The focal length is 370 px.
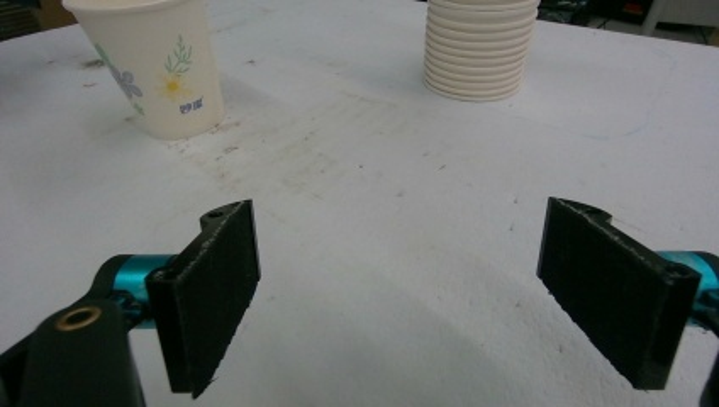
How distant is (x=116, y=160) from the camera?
22.4 centimetres

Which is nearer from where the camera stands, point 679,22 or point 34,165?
point 34,165

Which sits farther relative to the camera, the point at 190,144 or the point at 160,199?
the point at 190,144

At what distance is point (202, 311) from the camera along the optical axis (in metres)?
0.070

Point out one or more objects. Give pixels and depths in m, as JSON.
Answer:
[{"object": "single cup", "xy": [151, 68], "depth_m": 0.202}]

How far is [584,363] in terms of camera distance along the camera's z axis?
0.118 metres

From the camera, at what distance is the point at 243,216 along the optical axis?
0.306 ft

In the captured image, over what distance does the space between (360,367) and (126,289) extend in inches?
3.08

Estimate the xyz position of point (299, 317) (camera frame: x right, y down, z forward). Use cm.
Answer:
(-2.2, 4.3, 13.7)

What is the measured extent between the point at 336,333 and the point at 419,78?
0.715 ft

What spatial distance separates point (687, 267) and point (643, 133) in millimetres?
191

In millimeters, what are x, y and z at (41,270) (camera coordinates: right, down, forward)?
(-140, 30, 161)

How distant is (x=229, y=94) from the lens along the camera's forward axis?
0.285 metres

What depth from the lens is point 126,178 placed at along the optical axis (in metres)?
0.208

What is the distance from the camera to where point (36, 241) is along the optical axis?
0.174 meters

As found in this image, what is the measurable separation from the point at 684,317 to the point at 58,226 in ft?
0.779

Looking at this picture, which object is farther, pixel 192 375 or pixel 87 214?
pixel 87 214

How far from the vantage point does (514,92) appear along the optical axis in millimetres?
259
